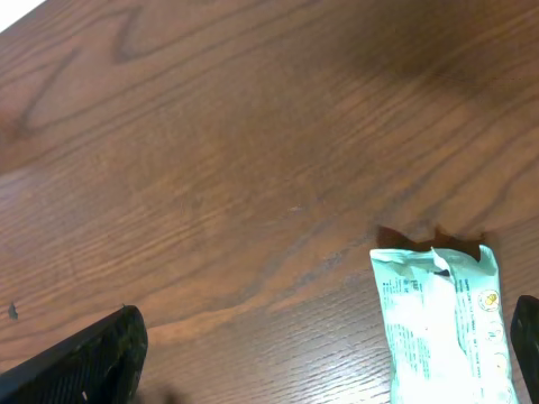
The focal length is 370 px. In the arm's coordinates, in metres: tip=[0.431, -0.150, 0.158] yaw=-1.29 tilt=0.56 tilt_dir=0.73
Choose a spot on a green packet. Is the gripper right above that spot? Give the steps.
Green packet: pixel (439, 286)
Going straight down, the gripper lands at: (380, 271)
Error right in the picture: about 0.035 m
Error up in the picture: about -0.007 m
Picture right, in the arm's axes = (cos(yaw), sin(yaw)) = (cos(-1.29), sin(-1.29)) = (0.277, -0.961)
Picture up, in the arm's axes = (-sin(yaw), cos(yaw)) = (0.961, 0.277)
Move = error right * picture right + error up * picture up = 0.035 * (0.277, -0.961) + (-0.007) * (0.961, 0.277) = (0.003, -0.036) m
Goal = tip + move = (0.431, -0.150) + (0.003, -0.036) = (0.434, -0.186) m
Distance to move = sqrt(0.003^2 + (-0.036)^2) = 0.036 m
Lined up (within 0.02 m)? 0.036 >= 0.02, so no
